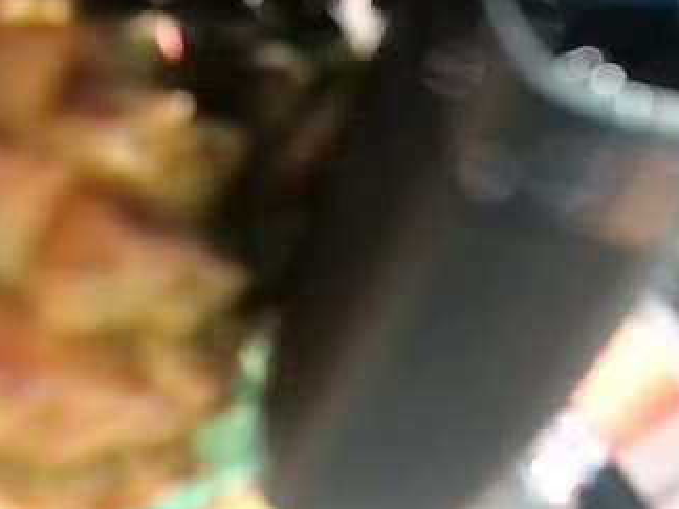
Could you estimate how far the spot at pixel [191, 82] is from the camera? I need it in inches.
3.0
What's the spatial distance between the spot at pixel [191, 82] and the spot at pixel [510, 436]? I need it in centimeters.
5.3
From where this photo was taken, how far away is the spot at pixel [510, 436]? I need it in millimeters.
68
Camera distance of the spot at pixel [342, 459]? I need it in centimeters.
7.2
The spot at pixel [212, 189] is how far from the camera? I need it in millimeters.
73
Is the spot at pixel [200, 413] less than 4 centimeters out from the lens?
No.
